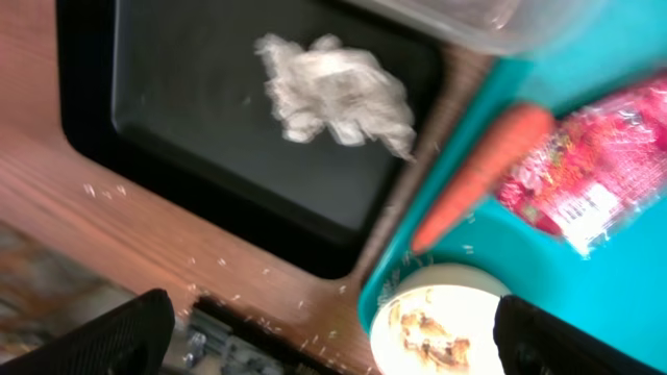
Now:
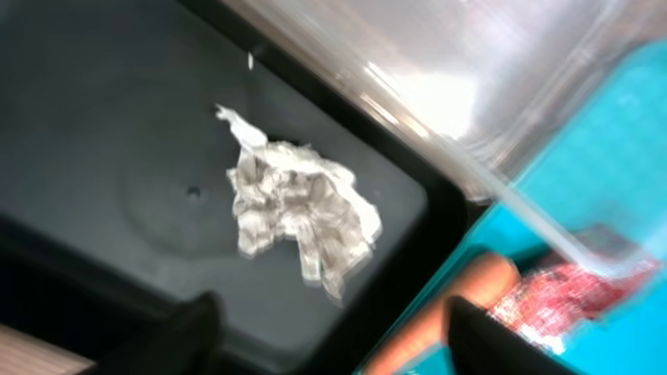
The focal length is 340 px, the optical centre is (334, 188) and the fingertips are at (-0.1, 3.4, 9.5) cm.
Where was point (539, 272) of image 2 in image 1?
[588, 111]
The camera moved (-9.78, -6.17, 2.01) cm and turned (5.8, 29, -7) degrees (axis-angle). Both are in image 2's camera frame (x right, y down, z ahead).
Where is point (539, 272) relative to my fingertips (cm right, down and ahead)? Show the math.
In image 1: (588, 111)
Lens distortion: small
Corrected for the turn = (588, 111) rotated by (-5.8, -29, 7) degrees = (383, 174)
Parallax in x = 383 - 539 = -156 px
Pixels from centre = 383 - 334 = 49 px
Depth = (focal length * move right - pixels from centre * move ahead) / parallax = (340 * (-9.78) - 49 * 2.01) / (-156) = (-3325.2 - 98.49) / (-156) = -3423.69 / (-156) = 21.9 cm
Right of the camera = (x - centre x) * depth / focal length = (539 - 334) * 21.9 / 340 = 13.2 cm
Down from the camera = (y - centre y) * depth / focal length = (272 - 188) * 21.9 / 340 = 5.4 cm
Offset = (right, down, depth) - fingertips = (13.2, 5.4, 21.9) - (-0.1, 3.4, 9.5) = (13.3, 2.0, 12.4) cm
Is that point where the fingertips would close? no
